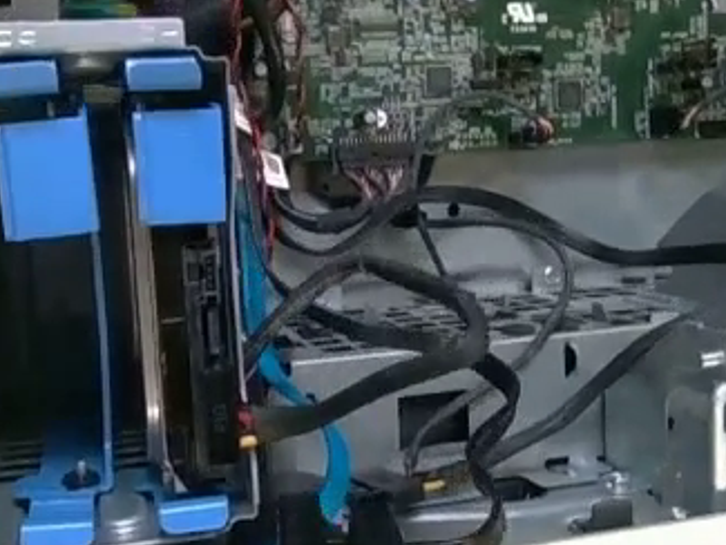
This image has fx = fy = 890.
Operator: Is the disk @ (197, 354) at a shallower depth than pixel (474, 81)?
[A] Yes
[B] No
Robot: [A]
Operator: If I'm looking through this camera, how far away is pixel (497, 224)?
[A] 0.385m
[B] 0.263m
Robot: [A]
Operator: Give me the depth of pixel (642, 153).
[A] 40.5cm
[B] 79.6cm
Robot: [A]
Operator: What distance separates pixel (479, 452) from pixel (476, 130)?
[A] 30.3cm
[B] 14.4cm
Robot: [B]
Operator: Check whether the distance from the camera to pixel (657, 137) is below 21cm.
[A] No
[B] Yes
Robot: [A]
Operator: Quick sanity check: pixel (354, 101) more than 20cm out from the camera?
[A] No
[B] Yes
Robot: [B]
